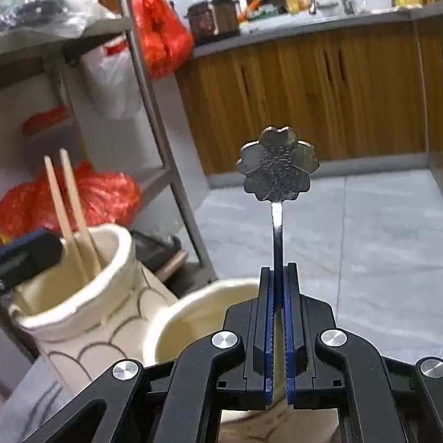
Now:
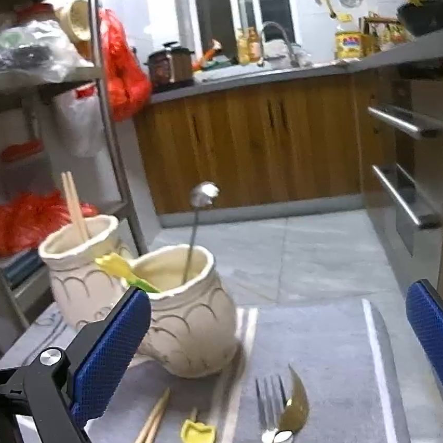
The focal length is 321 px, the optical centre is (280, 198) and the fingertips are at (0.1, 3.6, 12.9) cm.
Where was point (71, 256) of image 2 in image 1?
[53, 325]
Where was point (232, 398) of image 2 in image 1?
out of view
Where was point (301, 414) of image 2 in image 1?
out of view
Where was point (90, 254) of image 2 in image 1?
[85, 318]
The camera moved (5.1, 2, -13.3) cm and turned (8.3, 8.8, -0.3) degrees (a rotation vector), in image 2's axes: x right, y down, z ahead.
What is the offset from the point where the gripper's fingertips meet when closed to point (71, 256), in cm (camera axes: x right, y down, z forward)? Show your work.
In image 1: (53, 325)
Lens distortion: too large to triangulate
Estimated depth ≈ 21.0 cm
Right of the camera ≈ -16.4 cm
Down from the camera ≈ 4.6 cm
From the fingertips = (right, down, depth) − fingertips = (-16.4, 4.6, 21.0) − (0.1, 3.6, 12.9) = (-16.5, 1.0, 8.1) cm
Is that point where the fingertips would close? no
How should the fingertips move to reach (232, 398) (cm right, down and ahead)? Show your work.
In image 1: out of view, so can't triangulate
Estimated depth ≈ 22.2 cm
Right of the camera ≈ -3.9 cm
Down from the camera ≈ 16.2 cm
From the fingertips = (right, down, depth) − fingertips = (-3.9, 16.2, 22.2) − (0.1, 3.6, 12.9) = (-4.0, 12.6, 9.3) cm
Is that point where the fingertips would close? no
